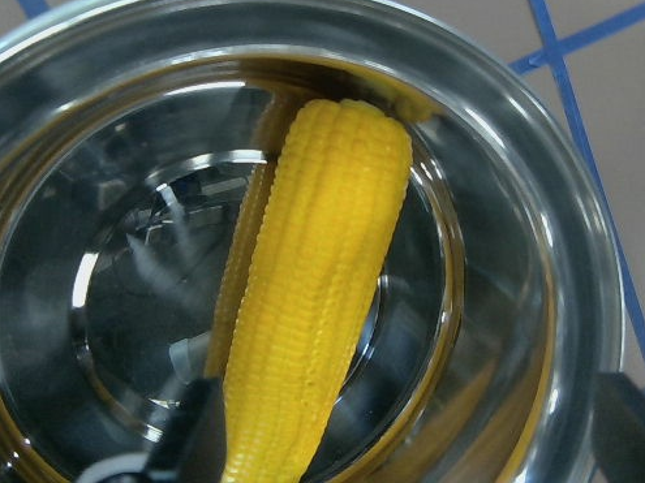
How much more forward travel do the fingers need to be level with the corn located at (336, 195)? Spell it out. Six centimetres.
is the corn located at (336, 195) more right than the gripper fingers No.
